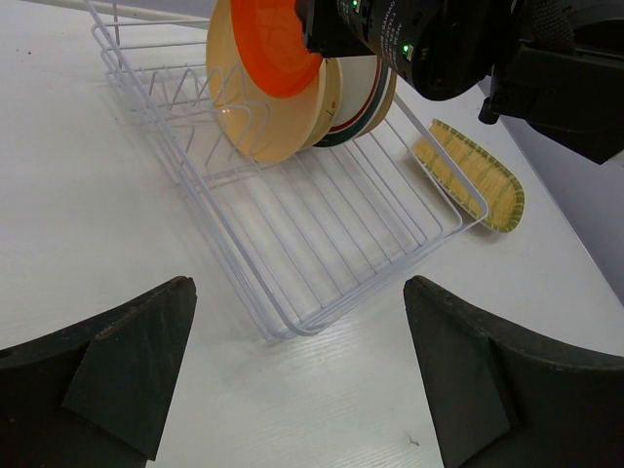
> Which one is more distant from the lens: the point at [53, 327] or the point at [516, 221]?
the point at [516, 221]
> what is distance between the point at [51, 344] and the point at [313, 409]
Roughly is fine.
0.33 metres
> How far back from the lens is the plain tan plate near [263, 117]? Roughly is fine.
0.43 metres
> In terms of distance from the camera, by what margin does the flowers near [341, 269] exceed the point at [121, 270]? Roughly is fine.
I can't find the flowers in this picture.
